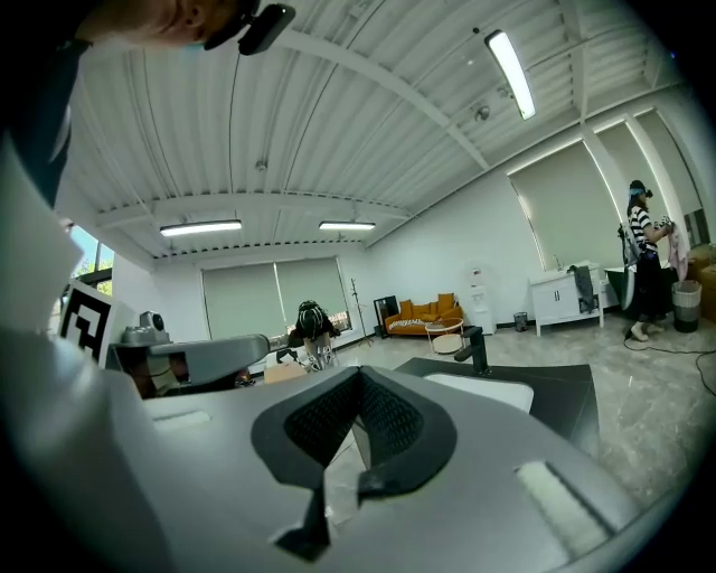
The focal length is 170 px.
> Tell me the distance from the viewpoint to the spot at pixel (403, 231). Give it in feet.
12.3
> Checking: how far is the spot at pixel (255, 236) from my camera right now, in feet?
9.6
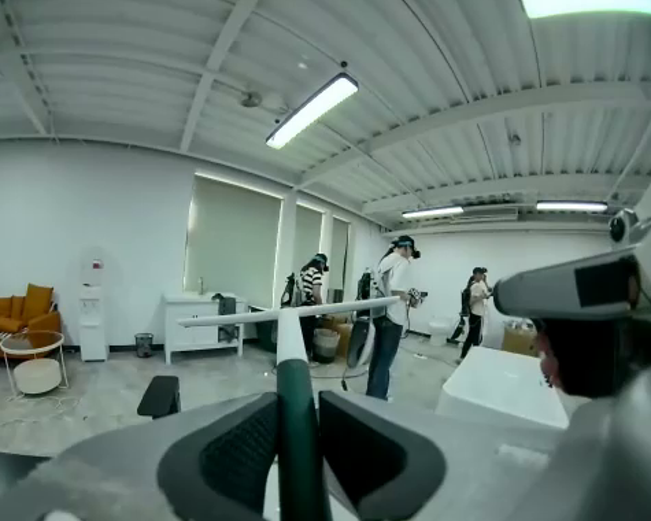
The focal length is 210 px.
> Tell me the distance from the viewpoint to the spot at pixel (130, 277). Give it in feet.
5.7
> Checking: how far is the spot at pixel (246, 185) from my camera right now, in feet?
9.4
